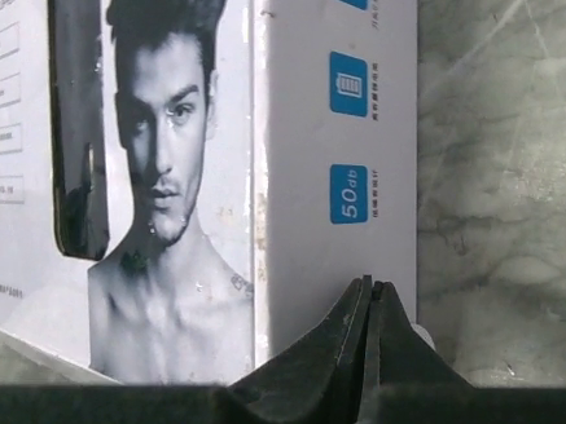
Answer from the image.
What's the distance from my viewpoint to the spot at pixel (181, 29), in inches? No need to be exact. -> 6 in
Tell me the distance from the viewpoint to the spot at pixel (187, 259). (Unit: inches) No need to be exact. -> 6 in
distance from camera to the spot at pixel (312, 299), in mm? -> 140 mm
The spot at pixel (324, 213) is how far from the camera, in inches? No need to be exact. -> 6 in
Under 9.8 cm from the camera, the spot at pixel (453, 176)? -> no
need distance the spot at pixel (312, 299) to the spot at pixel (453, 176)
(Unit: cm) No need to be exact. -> 6 cm
